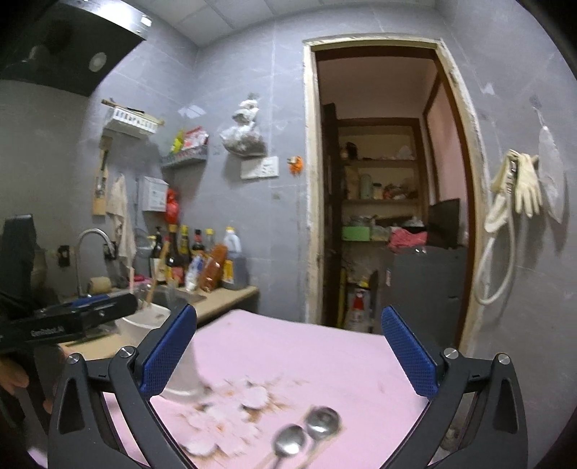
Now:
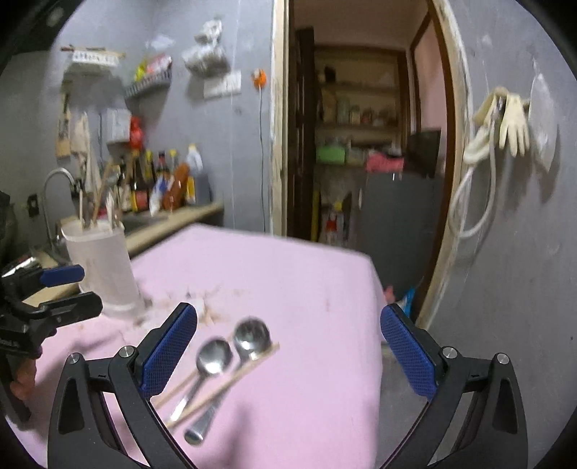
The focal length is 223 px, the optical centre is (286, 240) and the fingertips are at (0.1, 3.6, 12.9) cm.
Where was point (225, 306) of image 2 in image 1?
[289, 395]
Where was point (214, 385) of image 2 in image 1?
[292, 464]
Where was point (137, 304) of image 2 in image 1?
[198, 391]
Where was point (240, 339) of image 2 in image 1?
[312, 424]
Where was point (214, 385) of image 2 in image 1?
[293, 464]
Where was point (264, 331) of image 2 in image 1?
[335, 416]
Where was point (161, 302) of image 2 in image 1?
[221, 390]
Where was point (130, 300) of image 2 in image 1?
[190, 387]
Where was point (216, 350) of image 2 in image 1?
[292, 435]
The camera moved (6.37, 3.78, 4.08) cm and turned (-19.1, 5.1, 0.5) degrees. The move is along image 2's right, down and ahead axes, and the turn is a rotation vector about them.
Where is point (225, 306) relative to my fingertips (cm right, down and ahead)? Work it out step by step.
Same point in image 1: (289, 395)
Lens distortion: too large to triangulate
Estimated depth ≈ 29.5 cm
Right of the camera ≈ -8.5 cm
Down from the camera ≈ 9.3 cm
From the fingertips = (right, down, depth) - fingertips = (-8.5, 9.3, 29.5) - (0.1, 3.6, 12.9) = (-8.6, 5.7, 16.6) cm
If I closed now, would that point be between the fingertips? no
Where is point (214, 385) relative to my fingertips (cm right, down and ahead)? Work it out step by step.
Same point in image 1: (292, 464)
Lens distortion: too large to triangulate
Estimated depth ≈ 17.6 cm
Right of the camera ≈ -7.1 cm
Down from the camera ≈ 14.3 cm
From the fingertips = (right, down, depth) - fingertips = (-7.1, 14.3, 17.6) - (0.1, 3.6, 12.9) = (-7.2, 10.7, 4.7) cm
If I closed now, would that point be between the fingertips? no
